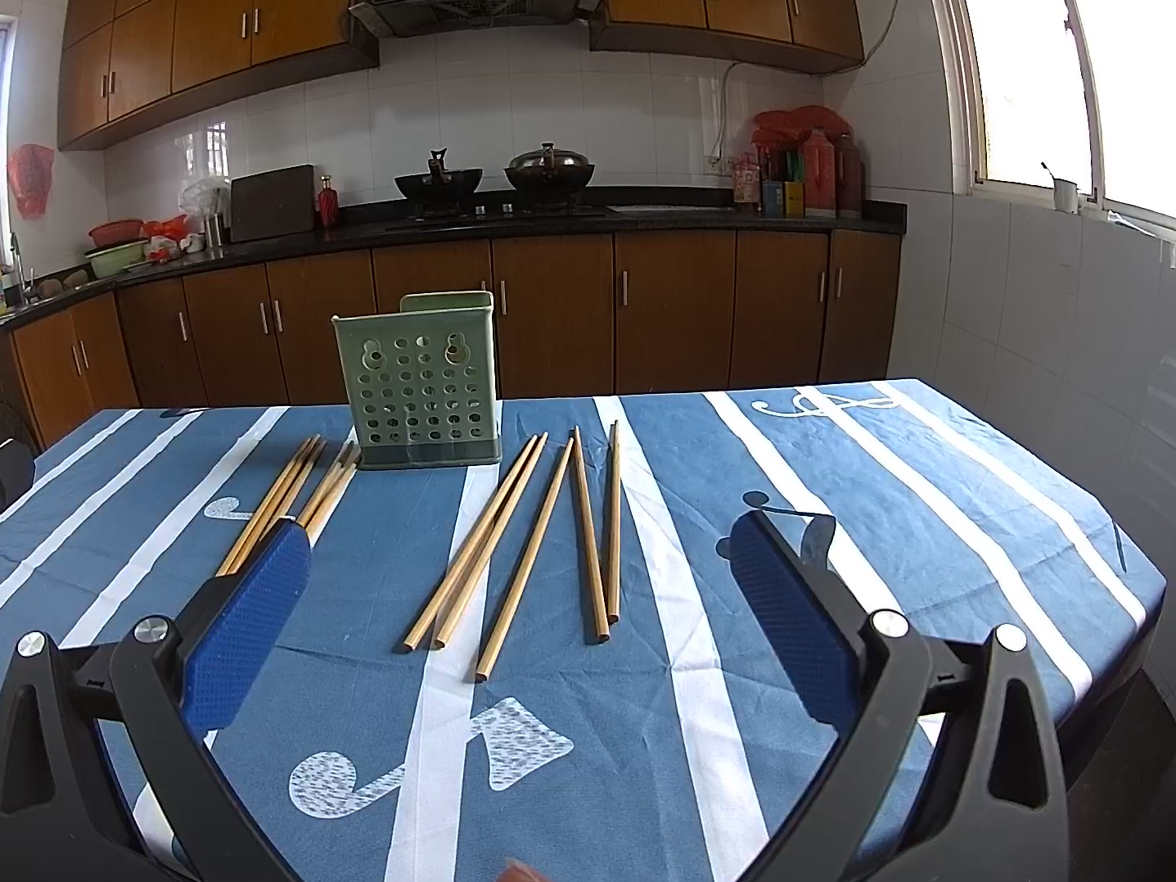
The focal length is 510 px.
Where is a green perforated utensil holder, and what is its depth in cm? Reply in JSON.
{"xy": [422, 396], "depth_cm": 42.8}
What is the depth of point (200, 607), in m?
0.07
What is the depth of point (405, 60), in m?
1.82
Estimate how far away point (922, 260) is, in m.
1.40
